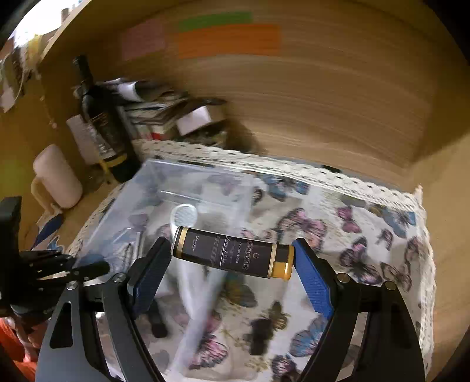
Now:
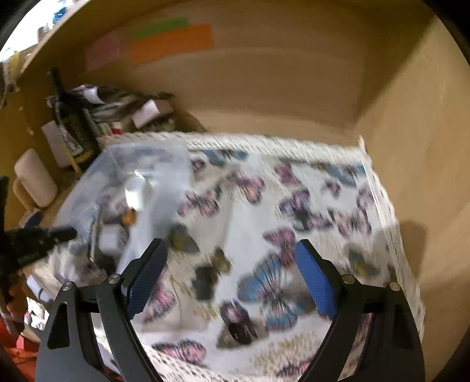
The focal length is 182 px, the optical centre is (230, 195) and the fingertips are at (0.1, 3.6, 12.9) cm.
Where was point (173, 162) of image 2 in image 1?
[229, 191]
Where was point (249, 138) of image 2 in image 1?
[309, 166]
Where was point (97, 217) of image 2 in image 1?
[134, 244]
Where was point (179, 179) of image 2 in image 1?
[236, 212]
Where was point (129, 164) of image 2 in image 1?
[173, 181]
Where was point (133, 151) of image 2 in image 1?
[178, 168]
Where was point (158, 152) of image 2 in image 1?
[210, 173]
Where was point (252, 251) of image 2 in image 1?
[309, 307]
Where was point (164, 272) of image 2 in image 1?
[216, 324]
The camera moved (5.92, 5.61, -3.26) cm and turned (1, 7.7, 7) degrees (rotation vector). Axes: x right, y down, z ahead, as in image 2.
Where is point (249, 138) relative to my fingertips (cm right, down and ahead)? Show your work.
Match in image 1: (309, 166)
Lens distortion: too large to triangulate
Depth ≈ 34.1 cm
Right of the camera ≈ 3.7 cm
Down from the camera ≈ -11.1 cm
From the fingertips = (right, down, depth) − fingertips = (3.7, -11.1, 34.1) − (0.1, 3.6, 12.9) = (3.6, -14.7, 21.2) cm
Would closing now pinch that exact spot? no
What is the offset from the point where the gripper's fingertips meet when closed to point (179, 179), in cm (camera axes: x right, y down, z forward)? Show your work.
Match in image 1: (236, 212)
Lens distortion: small
With the camera's turn undone = (236, 212) rotated by (-1, -7.7, -7) degrees = (214, 216)
Parallax in y = 216 − 179 = 37 px
Pixels from centre = 216 − 195 = 21 px
Depth = (focal length × move down − pixels from centre × move ahead) ÷ parallax = (182 × 5.61 − 21 × (-3.26)) ÷ 37 = (1021.02 − (-68.46)) ÷ 37 = 1089.48 ÷ 37 = 29.4 cm
Right of the camera ≈ -8.5 cm
Down from the camera ≈ -2.7 cm
From the fingertips = (right, down, depth) − fingertips = (-8.5, -2.7, 29.4) − (0.1, 3.6, 12.9) = (-8.6, -6.3, 16.5) cm
Would closing now pinch that exact spot? no
